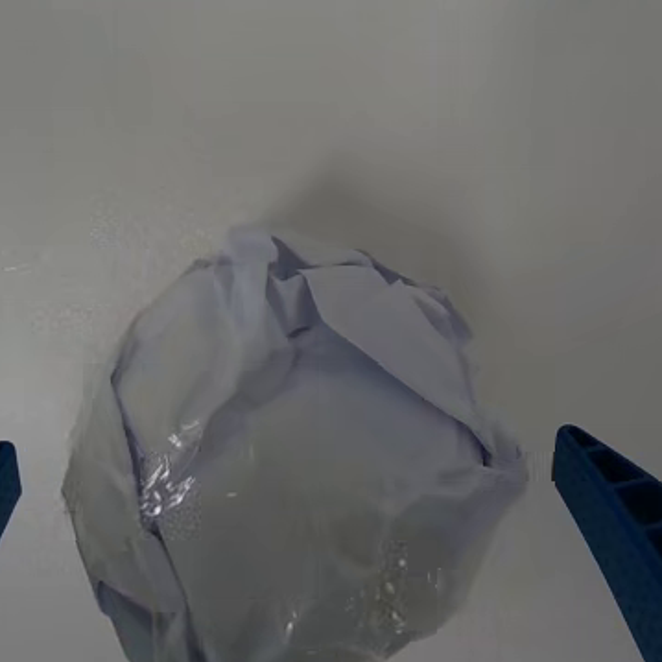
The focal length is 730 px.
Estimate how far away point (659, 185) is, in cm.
16.0
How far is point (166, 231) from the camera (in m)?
0.164
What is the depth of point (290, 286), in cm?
11.6
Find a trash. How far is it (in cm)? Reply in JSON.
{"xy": [299, 485], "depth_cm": 10.5}
